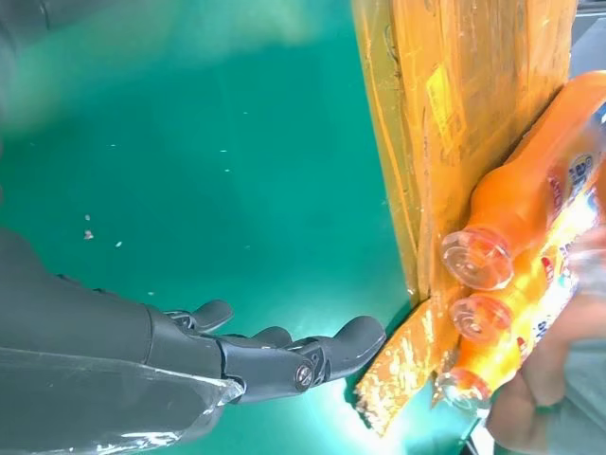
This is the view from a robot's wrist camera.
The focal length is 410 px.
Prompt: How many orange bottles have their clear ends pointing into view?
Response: There are three orange bottles.

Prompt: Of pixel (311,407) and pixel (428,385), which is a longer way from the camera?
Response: Pixel (428,385)

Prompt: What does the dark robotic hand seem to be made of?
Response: It seems to be made of dark plastic or metal parts.

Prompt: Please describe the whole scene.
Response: A dark robotic hand reaches in from the left over a green surface. On the right, orange bottles with clear ends lie beside a box covered in shiny orange-brown tape or wrap. A blurry hand or similar shape is near the bottles at the right edge.

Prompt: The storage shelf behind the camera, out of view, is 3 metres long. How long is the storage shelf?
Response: 3 metres

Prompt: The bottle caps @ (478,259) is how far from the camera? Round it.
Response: About 0.39 m

